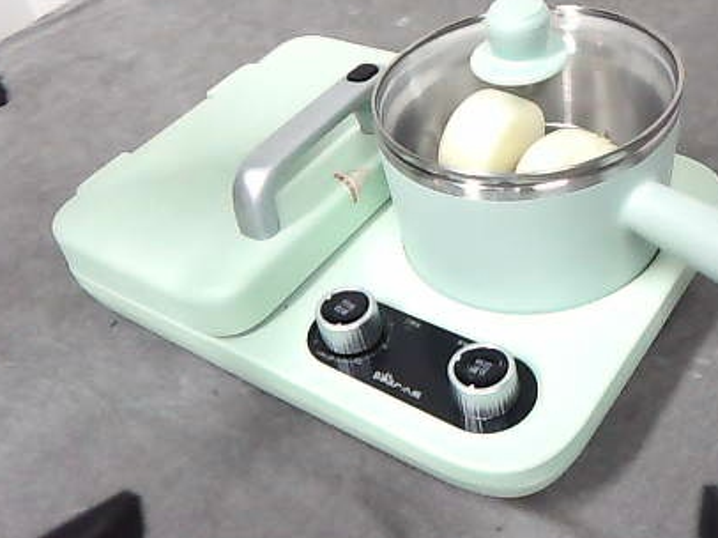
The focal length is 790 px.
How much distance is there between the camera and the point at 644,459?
39.9 centimetres

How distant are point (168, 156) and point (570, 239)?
277mm

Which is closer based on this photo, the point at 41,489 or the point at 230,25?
the point at 41,489

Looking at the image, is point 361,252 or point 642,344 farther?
point 361,252

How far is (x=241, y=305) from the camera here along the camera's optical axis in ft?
1.435

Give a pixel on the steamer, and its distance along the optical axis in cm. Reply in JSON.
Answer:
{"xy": [520, 218], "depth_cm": 37.1}

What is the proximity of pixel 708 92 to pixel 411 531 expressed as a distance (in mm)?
424

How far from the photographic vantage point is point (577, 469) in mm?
402

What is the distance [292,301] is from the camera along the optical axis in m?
0.459

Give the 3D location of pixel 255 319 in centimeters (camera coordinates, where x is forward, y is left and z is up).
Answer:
(44.5, 5.7, -2.8)

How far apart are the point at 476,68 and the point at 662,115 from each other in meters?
0.092

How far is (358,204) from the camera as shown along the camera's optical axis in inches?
19.10

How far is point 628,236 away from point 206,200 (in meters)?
0.247

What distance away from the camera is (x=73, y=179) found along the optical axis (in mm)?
708

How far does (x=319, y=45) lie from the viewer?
1.984ft

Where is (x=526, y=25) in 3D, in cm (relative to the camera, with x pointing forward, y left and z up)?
(37.9, -7.9, 11.4)

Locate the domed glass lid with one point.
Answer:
[534, 69]

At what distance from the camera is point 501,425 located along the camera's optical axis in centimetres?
36.6
